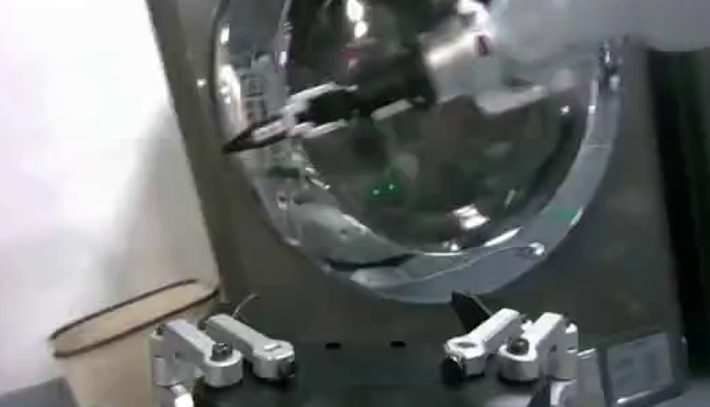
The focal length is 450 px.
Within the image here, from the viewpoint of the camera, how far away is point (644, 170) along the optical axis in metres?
0.716

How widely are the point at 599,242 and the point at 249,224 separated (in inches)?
21.08

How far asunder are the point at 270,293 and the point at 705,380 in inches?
28.39

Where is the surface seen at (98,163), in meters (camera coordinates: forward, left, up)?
(1.335, 0.786, 0.122)

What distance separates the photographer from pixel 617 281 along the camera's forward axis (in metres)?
0.711

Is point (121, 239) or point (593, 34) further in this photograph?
point (121, 239)

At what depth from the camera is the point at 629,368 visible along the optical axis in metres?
0.709

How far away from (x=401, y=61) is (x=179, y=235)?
3.918ft

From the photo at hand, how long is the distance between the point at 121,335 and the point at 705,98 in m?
1.119

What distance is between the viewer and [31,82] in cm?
127.7

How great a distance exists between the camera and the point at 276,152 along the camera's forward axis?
612 millimetres

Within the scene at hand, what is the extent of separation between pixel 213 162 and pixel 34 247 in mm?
1058

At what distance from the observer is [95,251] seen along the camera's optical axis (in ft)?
4.442

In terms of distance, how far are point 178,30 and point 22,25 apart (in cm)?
103.9

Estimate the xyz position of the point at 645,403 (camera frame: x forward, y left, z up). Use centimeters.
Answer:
(71.8, -45.5, -31.4)

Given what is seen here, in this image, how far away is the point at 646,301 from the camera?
0.717 meters

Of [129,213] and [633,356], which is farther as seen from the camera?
[129,213]

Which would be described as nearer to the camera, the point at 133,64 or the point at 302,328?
the point at 302,328

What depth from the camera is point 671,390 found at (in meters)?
0.727

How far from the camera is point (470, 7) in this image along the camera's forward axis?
37.1cm

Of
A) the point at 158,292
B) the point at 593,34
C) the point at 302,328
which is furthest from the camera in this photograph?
the point at 158,292

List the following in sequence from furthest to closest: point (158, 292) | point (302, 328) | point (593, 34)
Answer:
point (158, 292), point (302, 328), point (593, 34)

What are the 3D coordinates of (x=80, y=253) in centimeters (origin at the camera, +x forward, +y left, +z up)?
(134.5, 84.6, -15.3)
